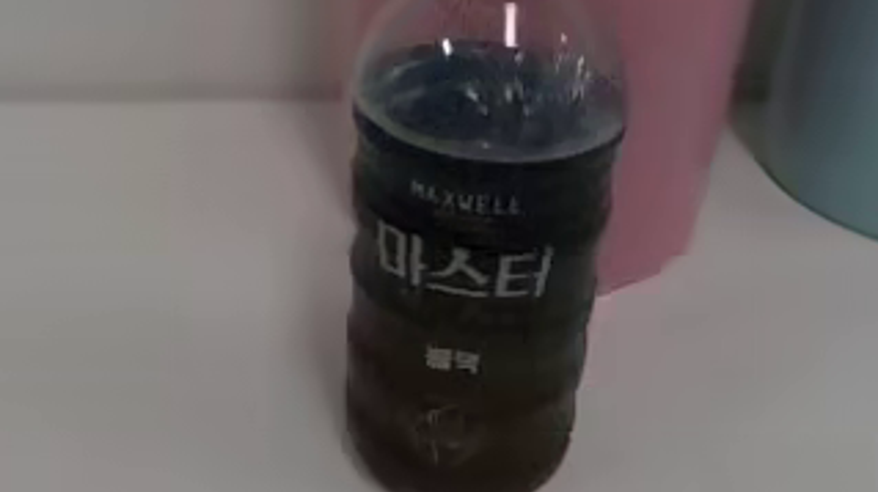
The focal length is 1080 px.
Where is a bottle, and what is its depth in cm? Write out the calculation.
Pixel: (491, 130)
Edge pixels: (357, 163), (610, 168)
Size in the image = √((610 − 357)² + (168 − 163)²) = 253 px
Real size ≈ 6.1 cm
Depth = focal length × real size / size in the image = 1080 × 6.1 / 253 = 26.0 cm
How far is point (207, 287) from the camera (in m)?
0.40
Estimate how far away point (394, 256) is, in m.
0.27
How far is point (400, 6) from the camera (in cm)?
25.3
